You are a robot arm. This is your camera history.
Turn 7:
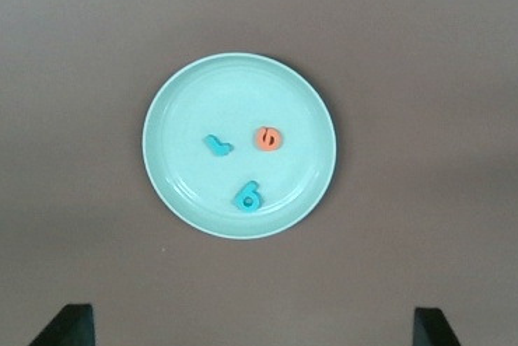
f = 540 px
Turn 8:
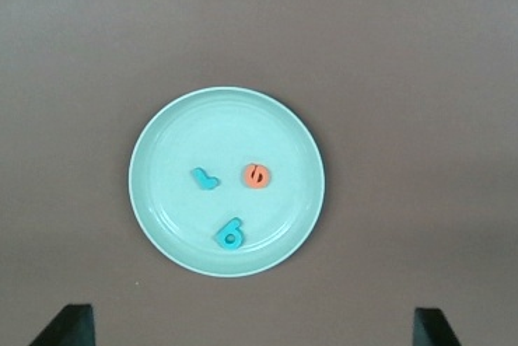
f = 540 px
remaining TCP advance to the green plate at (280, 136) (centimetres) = 40.0
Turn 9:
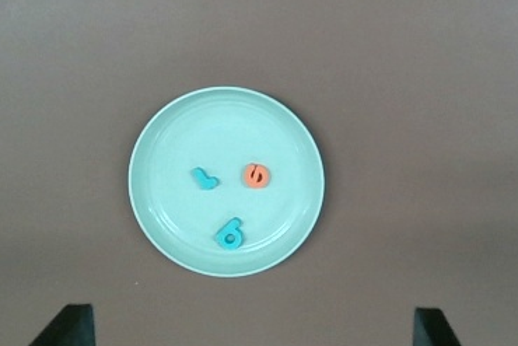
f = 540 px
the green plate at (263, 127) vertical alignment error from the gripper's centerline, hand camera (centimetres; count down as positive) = -0.8
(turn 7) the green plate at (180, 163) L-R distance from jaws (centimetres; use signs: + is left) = 10.8
